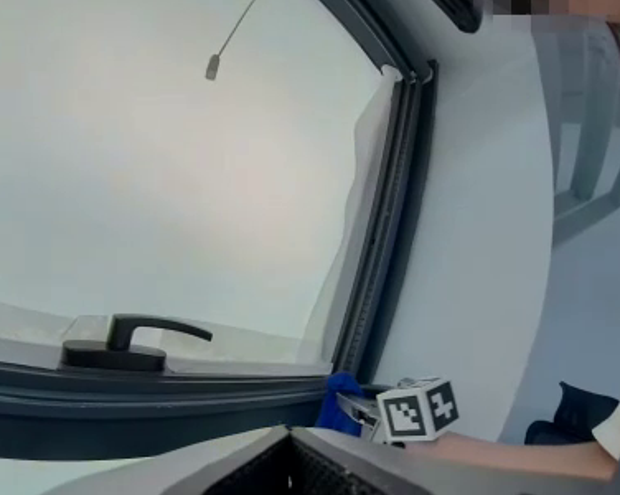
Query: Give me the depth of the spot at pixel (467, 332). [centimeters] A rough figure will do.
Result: 39 centimeters
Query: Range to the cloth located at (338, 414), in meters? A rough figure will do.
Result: 0.36 meters
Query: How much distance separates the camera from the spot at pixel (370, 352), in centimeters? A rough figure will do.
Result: 47 centimeters
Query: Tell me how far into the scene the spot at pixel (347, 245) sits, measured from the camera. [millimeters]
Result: 506 millimeters
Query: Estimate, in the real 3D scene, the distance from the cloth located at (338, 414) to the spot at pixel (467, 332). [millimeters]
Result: 269 millimeters
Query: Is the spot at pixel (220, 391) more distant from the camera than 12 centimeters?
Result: yes
